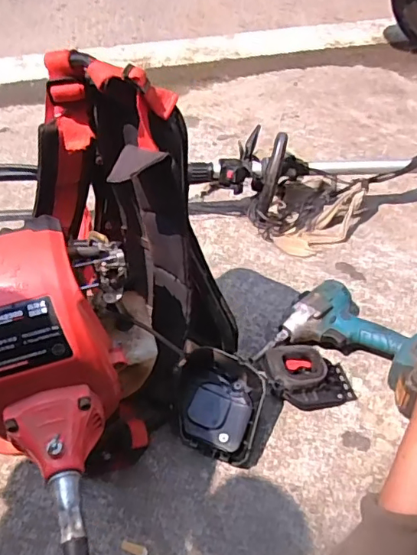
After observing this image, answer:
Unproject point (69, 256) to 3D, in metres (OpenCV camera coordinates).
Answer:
(-0.138, -0.022, 0.501)

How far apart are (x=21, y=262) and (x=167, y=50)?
4.148ft

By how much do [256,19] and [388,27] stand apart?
1.320 ft

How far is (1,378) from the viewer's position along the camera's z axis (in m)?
0.465

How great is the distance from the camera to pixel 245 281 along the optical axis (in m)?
0.886

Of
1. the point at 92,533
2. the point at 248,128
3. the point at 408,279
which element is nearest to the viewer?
the point at 92,533

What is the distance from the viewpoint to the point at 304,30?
1631 millimetres

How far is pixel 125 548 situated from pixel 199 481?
4.39 inches

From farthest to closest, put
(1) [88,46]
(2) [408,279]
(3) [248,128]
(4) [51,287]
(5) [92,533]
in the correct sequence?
(1) [88,46] > (3) [248,128] > (2) [408,279] > (5) [92,533] > (4) [51,287]

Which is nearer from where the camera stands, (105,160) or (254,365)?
(105,160)

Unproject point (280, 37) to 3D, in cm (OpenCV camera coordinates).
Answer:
(22.1, -75.4, 160.9)

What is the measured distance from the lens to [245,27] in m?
1.644

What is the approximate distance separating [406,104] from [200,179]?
66.3 cm

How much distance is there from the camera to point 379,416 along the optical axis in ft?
2.287

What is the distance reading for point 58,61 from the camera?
0.492m

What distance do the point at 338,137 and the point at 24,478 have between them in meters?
0.969

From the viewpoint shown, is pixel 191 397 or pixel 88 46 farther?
pixel 88 46

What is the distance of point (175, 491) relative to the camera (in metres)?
0.622

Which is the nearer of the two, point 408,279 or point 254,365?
point 254,365

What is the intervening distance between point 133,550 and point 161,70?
4.215 feet

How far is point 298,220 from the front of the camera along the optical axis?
3.161ft

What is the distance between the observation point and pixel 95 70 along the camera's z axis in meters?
0.463

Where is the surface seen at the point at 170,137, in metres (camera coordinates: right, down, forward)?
(-0.038, -0.137, 0.496)
